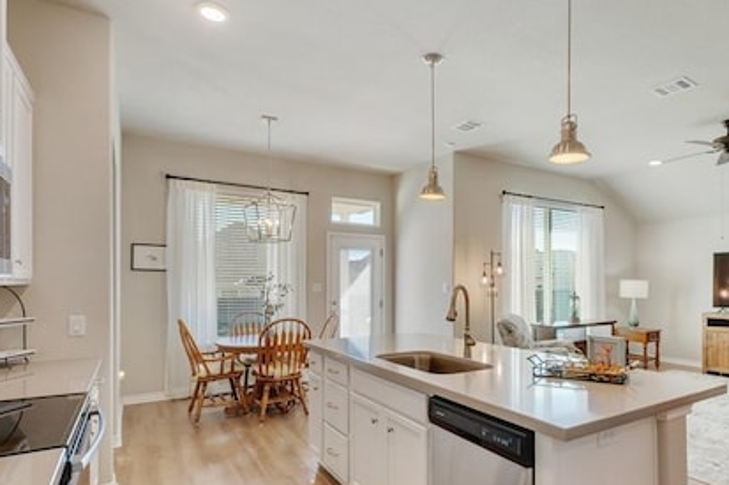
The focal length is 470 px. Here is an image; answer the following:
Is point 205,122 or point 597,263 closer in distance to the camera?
point 205,122

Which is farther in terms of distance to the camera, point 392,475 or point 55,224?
point 55,224

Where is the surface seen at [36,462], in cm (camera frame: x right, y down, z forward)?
(-82, 57, 132)

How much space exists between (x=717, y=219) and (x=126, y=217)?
7.78 m

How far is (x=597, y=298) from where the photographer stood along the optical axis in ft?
22.8

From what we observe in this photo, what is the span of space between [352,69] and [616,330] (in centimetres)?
565

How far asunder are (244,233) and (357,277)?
1.58 metres

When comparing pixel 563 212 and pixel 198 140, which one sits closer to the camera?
pixel 198 140

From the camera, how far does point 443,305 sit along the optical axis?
18.8 feet

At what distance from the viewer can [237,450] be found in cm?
378

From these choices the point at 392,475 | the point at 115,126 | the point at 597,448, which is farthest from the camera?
the point at 115,126

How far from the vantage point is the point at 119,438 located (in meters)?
3.89

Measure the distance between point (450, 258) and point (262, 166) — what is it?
257cm

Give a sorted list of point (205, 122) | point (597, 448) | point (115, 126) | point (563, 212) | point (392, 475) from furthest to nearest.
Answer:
point (563, 212) → point (205, 122) → point (115, 126) → point (392, 475) → point (597, 448)

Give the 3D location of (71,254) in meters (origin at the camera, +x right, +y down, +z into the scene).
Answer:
(-1.64, 0.09, 3.05)

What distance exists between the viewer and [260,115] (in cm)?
480

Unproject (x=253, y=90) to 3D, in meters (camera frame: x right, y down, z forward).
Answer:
(-0.86, -1.22, 4.22)

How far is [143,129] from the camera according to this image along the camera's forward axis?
5.45 meters

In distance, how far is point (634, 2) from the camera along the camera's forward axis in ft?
8.56

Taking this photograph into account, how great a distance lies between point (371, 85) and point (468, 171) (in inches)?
91.2

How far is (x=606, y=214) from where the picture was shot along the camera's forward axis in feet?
23.6

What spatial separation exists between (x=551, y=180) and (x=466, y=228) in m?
1.85

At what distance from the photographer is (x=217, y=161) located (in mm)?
5985
